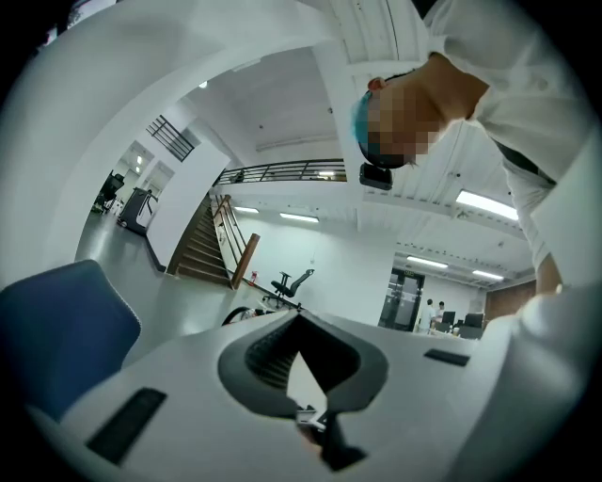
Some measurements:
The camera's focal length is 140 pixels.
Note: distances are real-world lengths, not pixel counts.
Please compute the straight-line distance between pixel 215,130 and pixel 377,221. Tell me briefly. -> Best guess: 6.76 m.
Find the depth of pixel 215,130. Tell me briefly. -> Roughly 4.44 m.
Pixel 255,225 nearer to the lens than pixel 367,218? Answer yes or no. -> No.
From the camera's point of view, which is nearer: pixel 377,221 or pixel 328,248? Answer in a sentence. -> Pixel 377,221 is closer.
